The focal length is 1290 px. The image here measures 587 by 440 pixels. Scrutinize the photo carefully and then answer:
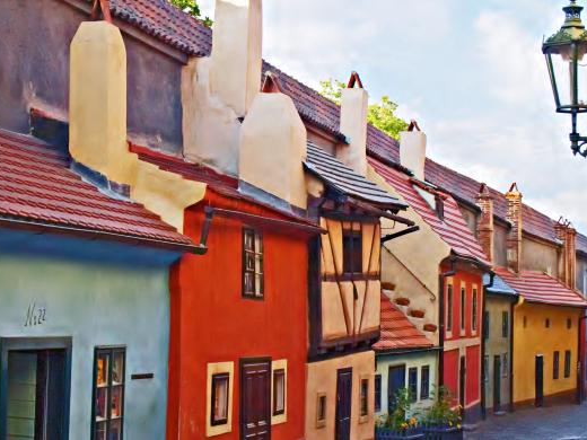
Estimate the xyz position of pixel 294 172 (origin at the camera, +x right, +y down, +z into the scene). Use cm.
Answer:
(1, -73, 1956)

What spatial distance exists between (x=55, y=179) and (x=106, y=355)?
1924 mm

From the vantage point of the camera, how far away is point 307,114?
81.9 feet

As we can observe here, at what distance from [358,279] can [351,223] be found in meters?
1.01

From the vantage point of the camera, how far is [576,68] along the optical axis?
32.2 feet

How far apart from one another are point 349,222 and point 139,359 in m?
8.27

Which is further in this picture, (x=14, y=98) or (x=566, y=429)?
(x=566, y=429)

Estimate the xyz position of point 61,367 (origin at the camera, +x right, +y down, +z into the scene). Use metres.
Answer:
(-2.29, 1.45, 12.80)

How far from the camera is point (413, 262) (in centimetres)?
3124

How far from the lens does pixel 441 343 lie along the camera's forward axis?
31.3m

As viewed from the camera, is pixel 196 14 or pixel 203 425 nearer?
pixel 203 425

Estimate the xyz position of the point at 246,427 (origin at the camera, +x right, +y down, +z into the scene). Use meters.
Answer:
(-0.62, 2.75, 17.16)

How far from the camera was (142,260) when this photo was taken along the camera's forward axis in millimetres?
14346

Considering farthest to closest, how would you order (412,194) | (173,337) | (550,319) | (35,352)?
1. (550,319)
2. (412,194)
3. (173,337)
4. (35,352)

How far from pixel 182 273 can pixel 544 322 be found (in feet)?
111

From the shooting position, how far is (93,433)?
1329cm

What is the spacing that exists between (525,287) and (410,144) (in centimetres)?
1155

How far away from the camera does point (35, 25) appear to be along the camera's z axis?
15525 millimetres

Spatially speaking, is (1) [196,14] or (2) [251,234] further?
(1) [196,14]

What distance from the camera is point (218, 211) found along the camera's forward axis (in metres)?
15.5

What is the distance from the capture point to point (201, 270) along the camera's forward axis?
15731 millimetres

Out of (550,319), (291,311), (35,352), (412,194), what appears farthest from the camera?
(550,319)

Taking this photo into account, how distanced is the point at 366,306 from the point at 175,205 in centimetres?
872
